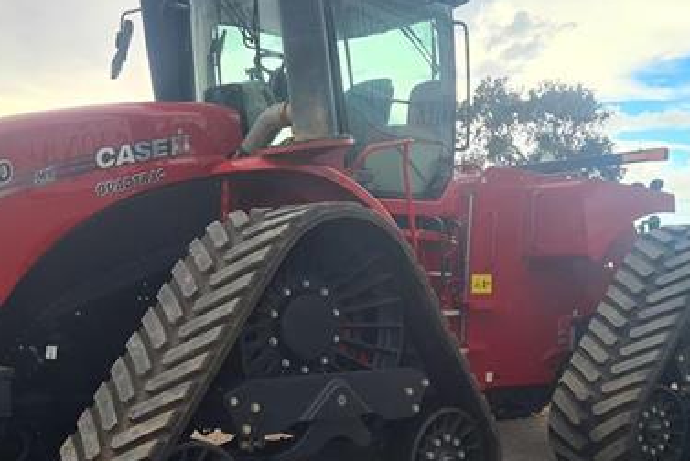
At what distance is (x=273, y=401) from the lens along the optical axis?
12.6 feet

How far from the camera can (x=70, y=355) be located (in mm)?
4348

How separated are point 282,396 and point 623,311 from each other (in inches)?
117

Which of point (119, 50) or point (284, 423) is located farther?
point (119, 50)

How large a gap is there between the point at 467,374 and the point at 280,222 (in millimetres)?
1398

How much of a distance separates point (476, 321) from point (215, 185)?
2289 millimetres

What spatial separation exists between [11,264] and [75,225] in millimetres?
336

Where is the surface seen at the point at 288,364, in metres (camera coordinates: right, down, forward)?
(-0.26, 0.61, 4.07)

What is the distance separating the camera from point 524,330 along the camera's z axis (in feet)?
20.6

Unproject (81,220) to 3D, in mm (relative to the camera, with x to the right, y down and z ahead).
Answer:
(-1185, -46, 3991)

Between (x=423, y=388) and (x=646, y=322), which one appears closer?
(x=423, y=388)

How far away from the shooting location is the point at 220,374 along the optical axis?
12.7ft

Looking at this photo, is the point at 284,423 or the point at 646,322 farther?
the point at 646,322

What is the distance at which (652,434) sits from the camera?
5638mm

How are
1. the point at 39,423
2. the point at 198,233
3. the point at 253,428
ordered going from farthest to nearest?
the point at 39,423
the point at 198,233
the point at 253,428

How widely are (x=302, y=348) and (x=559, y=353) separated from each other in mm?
3002

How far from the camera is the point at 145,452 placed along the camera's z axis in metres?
3.32

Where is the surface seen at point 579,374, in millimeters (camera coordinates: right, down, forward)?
(1482, 917, 5826)

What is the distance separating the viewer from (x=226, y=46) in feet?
16.9

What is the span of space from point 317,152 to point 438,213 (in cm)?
165

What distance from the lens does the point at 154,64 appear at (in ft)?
19.1

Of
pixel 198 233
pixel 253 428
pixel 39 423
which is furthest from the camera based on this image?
pixel 39 423

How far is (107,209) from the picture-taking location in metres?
4.08
